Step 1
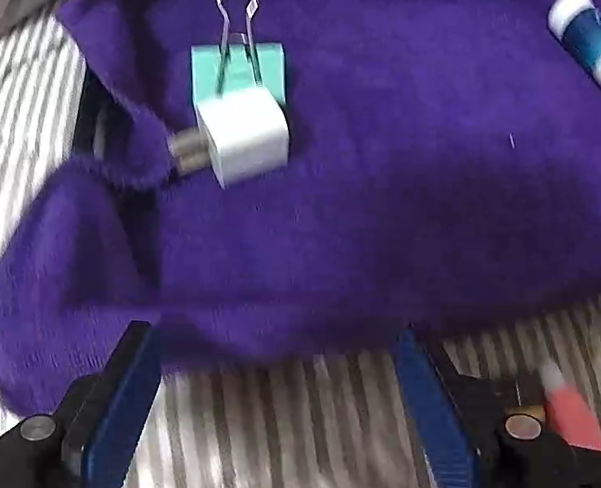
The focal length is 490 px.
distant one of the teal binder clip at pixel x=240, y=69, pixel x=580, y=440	The teal binder clip at pixel x=240, y=69.
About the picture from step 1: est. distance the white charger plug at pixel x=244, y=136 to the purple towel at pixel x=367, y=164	57 mm.
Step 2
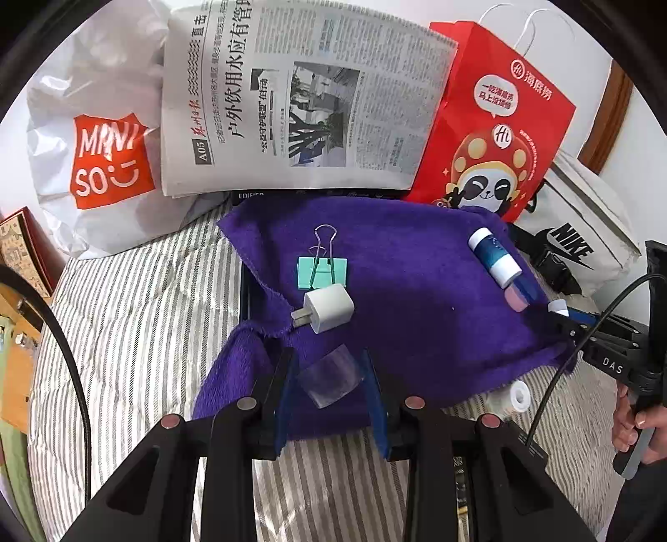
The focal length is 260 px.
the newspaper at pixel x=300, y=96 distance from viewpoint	177 mm.
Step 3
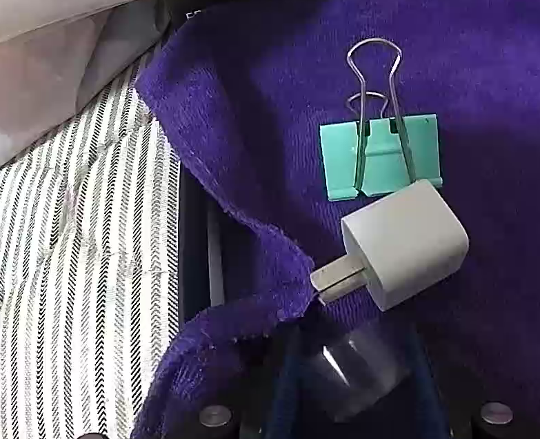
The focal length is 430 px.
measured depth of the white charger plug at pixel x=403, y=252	108 mm.
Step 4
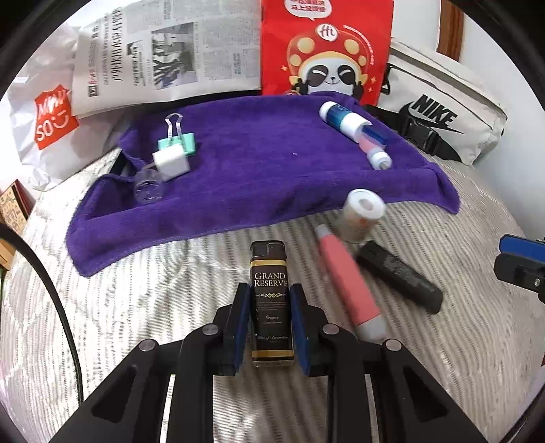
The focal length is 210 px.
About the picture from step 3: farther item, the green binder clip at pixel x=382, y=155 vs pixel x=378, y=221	The green binder clip at pixel x=382, y=155.
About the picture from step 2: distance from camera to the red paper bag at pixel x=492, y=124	212 mm.
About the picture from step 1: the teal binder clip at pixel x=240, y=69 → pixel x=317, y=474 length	166 mm.
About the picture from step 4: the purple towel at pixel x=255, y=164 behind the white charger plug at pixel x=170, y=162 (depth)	29 mm.
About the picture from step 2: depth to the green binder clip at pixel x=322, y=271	214 mm.
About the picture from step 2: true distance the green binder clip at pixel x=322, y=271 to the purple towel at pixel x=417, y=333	97 mm.
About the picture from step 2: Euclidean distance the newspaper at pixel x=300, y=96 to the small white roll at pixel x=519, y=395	318 mm.
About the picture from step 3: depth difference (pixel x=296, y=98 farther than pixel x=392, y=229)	61 mm.
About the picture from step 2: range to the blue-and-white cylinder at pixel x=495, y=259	258 mm.
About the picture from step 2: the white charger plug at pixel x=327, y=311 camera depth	178 mm.
